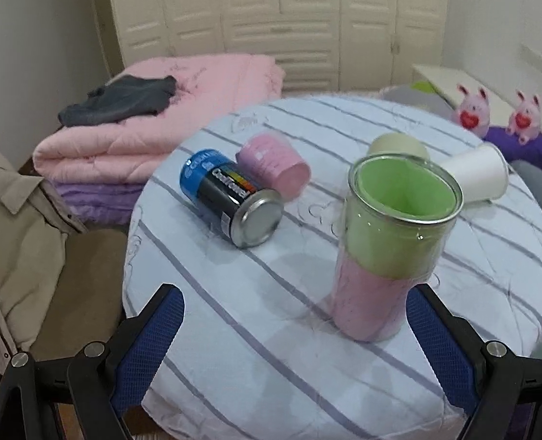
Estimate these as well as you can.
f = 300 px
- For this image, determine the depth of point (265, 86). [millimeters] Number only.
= 1169
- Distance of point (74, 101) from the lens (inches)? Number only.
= 97.2
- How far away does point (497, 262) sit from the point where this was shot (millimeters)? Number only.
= 244
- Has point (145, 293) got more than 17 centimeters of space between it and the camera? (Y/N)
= Y
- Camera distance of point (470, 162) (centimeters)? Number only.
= 27.9
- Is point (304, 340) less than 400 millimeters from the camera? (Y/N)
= Y
